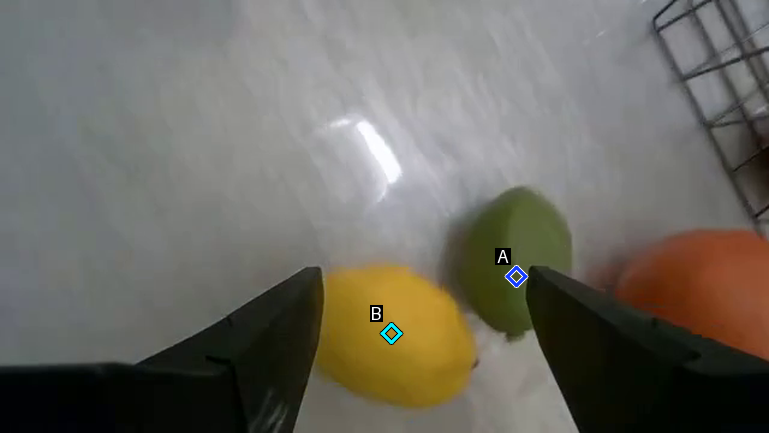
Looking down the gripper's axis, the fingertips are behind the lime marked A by 4.1 cm.
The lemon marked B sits 4.0 cm from the gripper's fingertips.
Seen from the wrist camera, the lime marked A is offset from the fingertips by 4.0 cm right.
